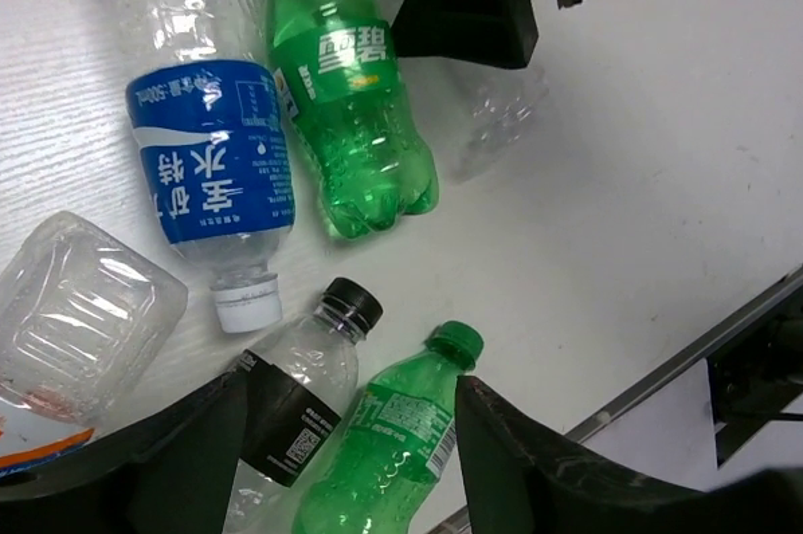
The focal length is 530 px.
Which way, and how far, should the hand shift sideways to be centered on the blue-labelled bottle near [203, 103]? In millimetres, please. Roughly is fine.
61 left
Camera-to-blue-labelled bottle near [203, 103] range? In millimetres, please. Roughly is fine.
208
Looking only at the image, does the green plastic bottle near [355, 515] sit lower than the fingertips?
yes
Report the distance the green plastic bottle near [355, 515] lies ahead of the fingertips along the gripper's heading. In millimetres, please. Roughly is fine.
13
